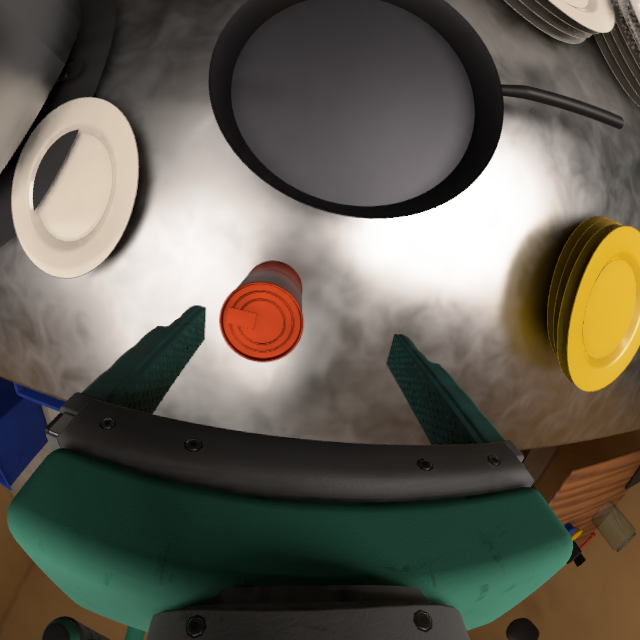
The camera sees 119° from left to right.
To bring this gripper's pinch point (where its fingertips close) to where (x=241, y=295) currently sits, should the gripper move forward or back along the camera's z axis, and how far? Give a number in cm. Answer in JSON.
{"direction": "forward", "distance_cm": 2.8}

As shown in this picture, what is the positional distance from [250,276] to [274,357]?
0.247 feet

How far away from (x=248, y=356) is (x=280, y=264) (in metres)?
0.120

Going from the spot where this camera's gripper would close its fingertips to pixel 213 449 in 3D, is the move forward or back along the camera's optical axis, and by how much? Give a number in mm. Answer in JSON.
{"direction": "back", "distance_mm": 142}

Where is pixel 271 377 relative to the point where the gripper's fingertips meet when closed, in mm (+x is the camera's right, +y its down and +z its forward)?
(-48, 62, 182)

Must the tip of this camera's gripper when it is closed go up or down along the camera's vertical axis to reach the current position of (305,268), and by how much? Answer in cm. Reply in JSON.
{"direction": "up", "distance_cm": 7.0}

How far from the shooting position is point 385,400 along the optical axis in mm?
412

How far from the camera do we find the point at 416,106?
28.7 centimetres

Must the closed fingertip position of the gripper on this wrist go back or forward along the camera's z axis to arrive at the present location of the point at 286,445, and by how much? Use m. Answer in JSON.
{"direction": "back", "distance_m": 0.135}

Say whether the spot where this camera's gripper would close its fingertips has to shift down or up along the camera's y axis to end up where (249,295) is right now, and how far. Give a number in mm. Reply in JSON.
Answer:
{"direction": "up", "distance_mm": 30}

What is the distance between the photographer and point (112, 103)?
0.259 m

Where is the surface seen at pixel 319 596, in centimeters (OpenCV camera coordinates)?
(0.0, 4.0, 3.2)

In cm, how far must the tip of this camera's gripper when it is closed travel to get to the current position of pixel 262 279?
6.3

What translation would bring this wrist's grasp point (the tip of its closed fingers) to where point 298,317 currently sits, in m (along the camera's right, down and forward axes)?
(-0.003, -0.013, 0.037)

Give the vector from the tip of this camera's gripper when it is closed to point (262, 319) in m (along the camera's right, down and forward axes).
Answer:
(-0.032, -0.012, 0.035)

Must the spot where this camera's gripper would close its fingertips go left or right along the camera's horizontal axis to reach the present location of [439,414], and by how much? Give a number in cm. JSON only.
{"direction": "right", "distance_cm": 6.9}

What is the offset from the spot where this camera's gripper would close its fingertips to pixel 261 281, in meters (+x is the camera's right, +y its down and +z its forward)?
(-0.030, -0.041, 0.022)

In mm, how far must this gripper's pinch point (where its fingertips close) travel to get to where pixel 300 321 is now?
39

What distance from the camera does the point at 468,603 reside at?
37 millimetres

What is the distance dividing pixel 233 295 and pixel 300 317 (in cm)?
5.6
